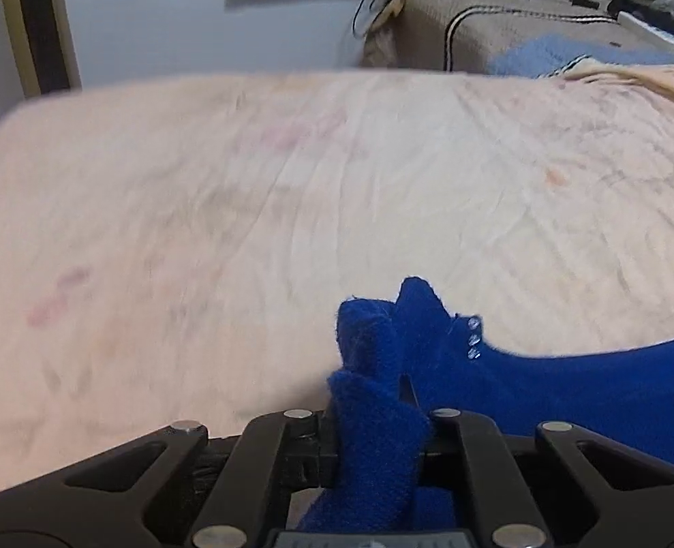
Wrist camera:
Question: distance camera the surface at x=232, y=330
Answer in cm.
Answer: ~26.1 cm.

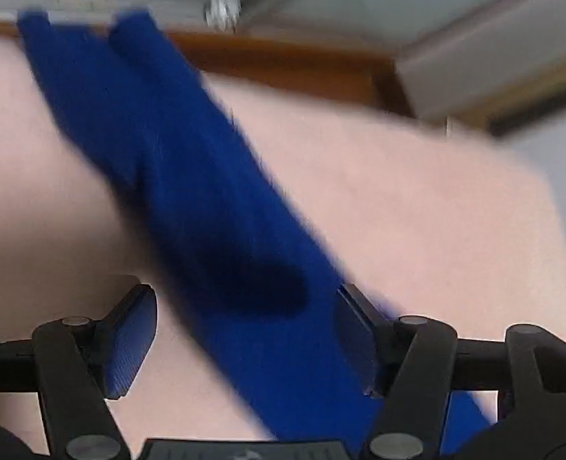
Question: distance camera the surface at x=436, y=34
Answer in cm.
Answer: ~141.8 cm.

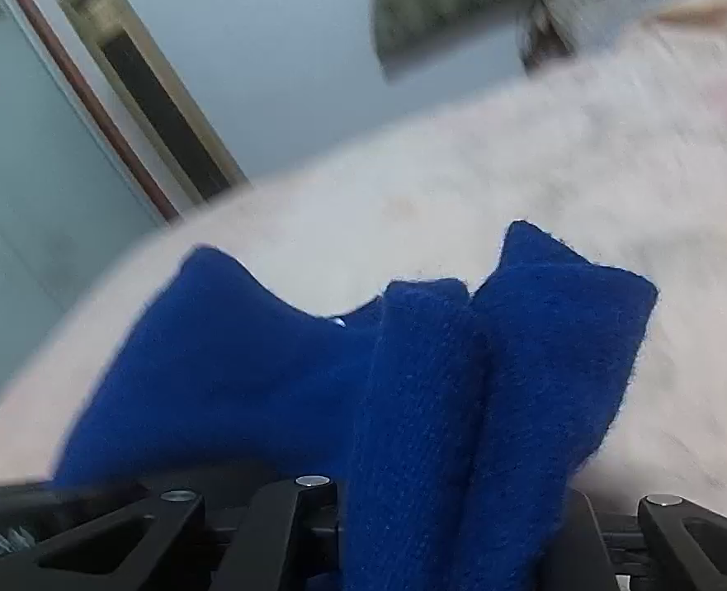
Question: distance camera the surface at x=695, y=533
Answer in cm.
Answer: ~7.7 cm.

